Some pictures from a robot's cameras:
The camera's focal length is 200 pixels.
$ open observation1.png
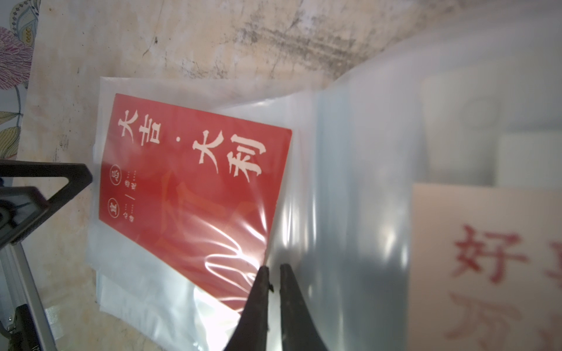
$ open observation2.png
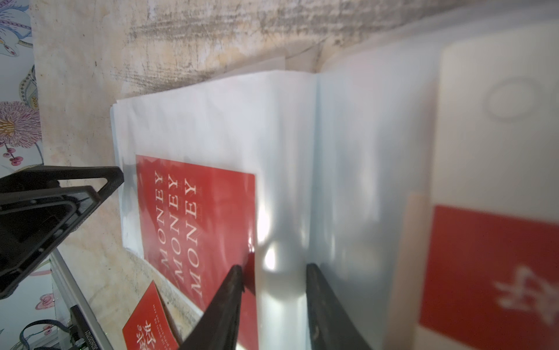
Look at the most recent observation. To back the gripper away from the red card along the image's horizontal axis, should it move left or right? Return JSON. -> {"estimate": "right"}
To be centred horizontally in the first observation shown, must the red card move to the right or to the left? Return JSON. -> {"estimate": "right"}
